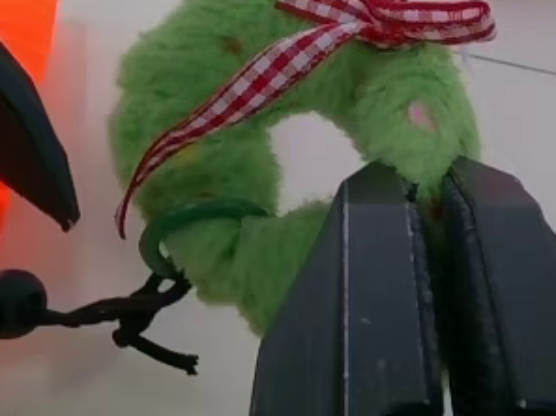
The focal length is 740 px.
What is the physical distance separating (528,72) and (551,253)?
27.6cm

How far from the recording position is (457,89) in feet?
0.332

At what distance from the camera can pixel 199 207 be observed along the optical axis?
0.116m

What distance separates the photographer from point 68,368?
202 mm

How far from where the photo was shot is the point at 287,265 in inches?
4.12

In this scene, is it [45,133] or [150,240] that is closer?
[150,240]

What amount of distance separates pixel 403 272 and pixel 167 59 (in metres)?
0.071

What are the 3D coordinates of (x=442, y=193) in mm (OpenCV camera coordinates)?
(21, -2, 91)

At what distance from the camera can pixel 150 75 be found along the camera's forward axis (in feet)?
0.416

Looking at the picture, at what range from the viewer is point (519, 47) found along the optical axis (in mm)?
343

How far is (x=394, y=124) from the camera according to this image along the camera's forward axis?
0.323 feet

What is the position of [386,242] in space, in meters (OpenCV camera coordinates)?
(0.011, 0.003, 0.073)

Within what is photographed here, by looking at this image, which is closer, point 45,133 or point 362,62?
point 362,62

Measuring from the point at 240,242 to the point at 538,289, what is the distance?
0.054m

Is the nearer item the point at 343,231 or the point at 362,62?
the point at 343,231

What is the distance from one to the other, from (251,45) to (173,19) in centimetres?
1.7

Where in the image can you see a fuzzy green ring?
(300, 145)

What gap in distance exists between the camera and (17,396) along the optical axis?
0.642 feet
